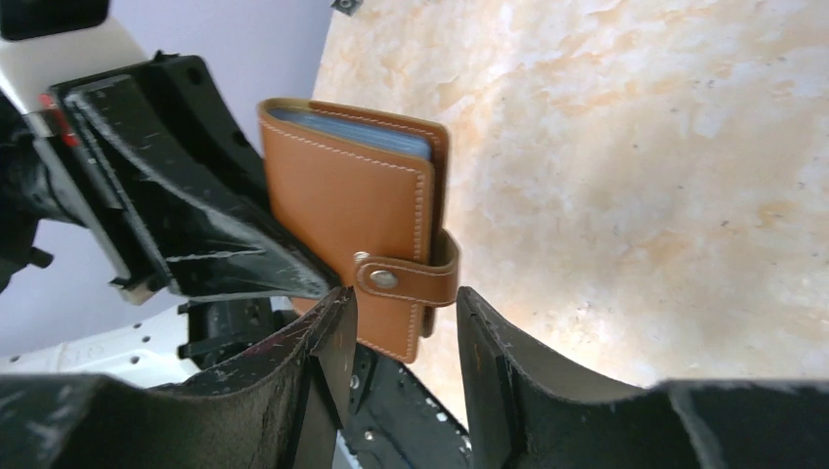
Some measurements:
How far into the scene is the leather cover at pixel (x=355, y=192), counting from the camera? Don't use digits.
fifteen centimetres
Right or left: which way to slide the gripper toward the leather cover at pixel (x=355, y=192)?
left
